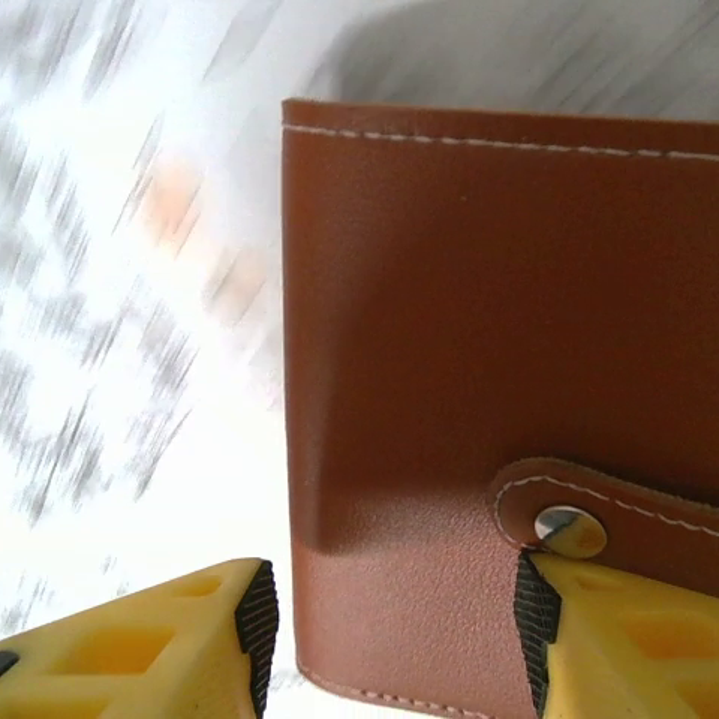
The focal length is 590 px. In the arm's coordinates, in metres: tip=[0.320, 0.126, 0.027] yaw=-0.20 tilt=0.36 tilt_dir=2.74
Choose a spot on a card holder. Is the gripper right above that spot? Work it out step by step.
Card holder: at (551, 300)
Going straight down, the gripper lands at: (402, 573)
Error right in the picture ≈ 0.020 m
Error up in the picture ≈ 0.047 m
Picture right, in the arm's axes = (cos(yaw), sin(yaw)) = (cos(-0.20), sin(-0.20)) = (0.980, -0.199)
Picture up, in the arm's axes = (-sin(yaw), cos(yaw)) = (0.199, 0.980)
Move = error right × picture right + error up × picture up = 0.020 × (0.980, -0.199) + 0.047 × (0.199, 0.980) = (0.029, 0.042) m
Goal = tip + move = (0.320, 0.126) + (0.029, 0.042) = (0.349, 0.168) m
Length of the move = √(0.029² + 0.042²) = 0.051 m
Lined up (within 0.02 m)? 0.051 ≥ 0.02, so no
